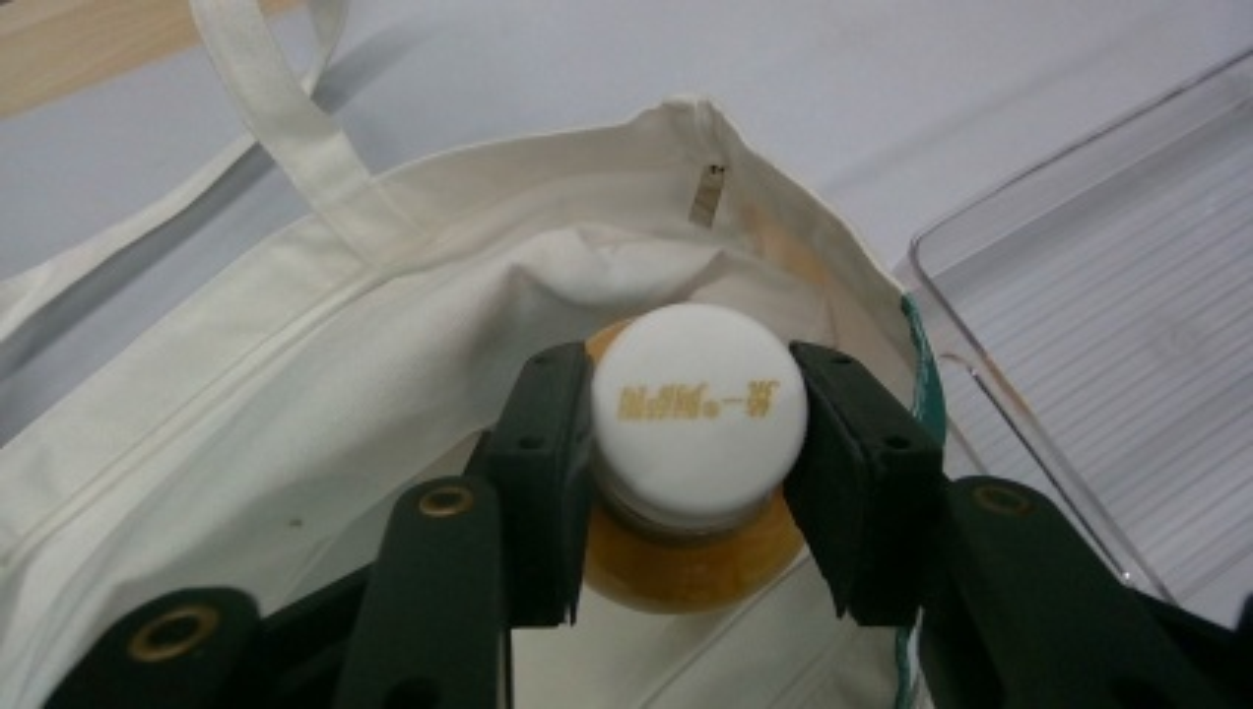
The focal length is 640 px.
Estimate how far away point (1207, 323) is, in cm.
27.1
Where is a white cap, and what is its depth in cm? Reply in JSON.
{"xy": [698, 388], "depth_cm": 9.1}
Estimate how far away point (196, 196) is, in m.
0.268
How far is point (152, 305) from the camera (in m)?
0.264
